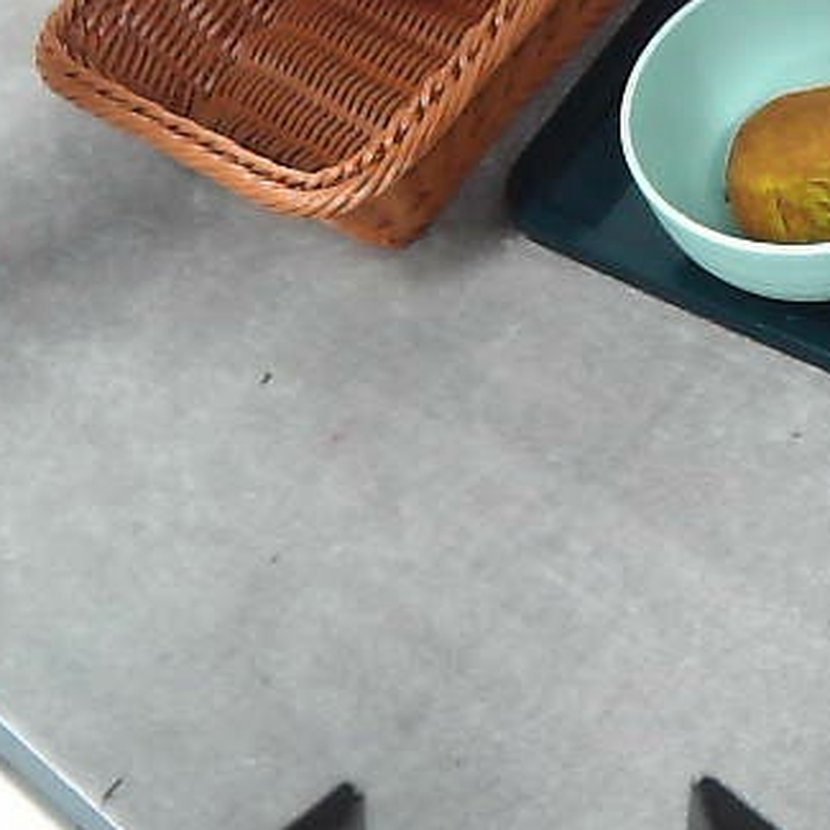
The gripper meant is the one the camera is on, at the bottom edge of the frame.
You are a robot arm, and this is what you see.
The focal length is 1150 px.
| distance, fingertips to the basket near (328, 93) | 431 millimeters |
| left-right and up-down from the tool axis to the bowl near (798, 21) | 93 millimeters to the right, 95 millimeters up |
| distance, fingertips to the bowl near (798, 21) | 347 millimeters |
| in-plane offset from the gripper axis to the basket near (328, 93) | 81 millimeters to the left, 73 millimeters up |
